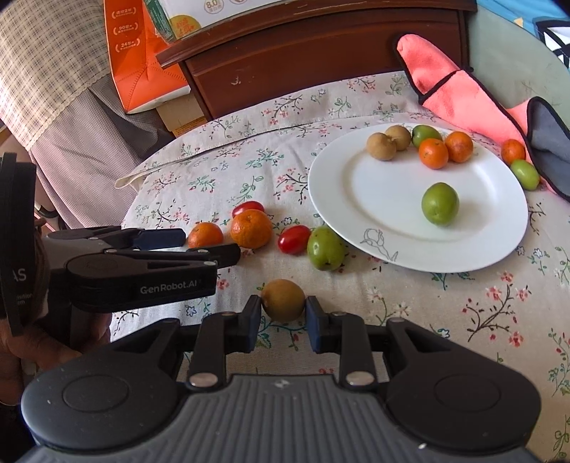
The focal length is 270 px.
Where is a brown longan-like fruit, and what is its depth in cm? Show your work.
Pixel: (283, 300)
Endpoints: (276, 279), (291, 321)
Span in the image = sqrt((291 - 276)**2 + (321 - 279)**2) = 45 px
Actual span ~ 2.4 cm
Depth = focal length * actual span / span in the image = 270 * 2.4 / 45 = 14.4 cm
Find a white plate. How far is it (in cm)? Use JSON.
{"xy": [498, 245], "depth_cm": 14.1}
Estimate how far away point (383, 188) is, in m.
0.218
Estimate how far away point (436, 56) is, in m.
0.251
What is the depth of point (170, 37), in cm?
32.1
